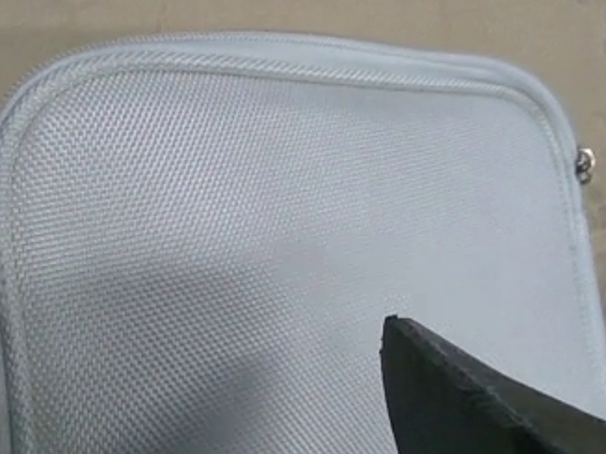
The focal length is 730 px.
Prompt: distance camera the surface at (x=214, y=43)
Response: around 0.197 metres

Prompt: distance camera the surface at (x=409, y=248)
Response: around 0.226 metres

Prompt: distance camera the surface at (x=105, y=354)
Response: around 0.161 metres

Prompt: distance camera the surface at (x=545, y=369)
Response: around 0.256 metres

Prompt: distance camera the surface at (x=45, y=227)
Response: around 0.156 metres

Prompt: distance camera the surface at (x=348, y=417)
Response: around 0.203 metres

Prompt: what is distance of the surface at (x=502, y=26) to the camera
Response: around 0.411 metres

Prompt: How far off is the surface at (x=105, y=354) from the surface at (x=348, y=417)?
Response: around 0.075 metres

